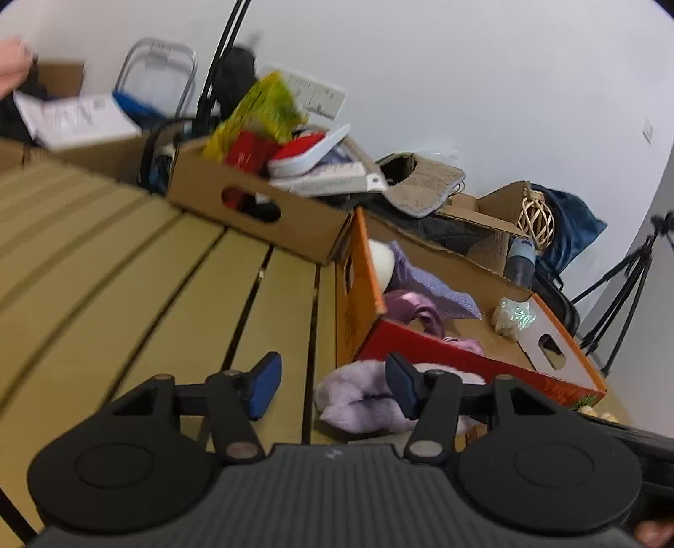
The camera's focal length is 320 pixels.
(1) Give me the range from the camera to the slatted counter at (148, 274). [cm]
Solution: 23.3 cm
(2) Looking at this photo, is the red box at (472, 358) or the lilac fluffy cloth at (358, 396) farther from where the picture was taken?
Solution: the red box
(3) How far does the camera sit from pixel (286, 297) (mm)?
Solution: 290 mm
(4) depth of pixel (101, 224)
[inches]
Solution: 10.0 in
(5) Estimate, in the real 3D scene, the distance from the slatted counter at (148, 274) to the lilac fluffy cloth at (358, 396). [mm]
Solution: 197 mm
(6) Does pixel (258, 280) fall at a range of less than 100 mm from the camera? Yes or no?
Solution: no
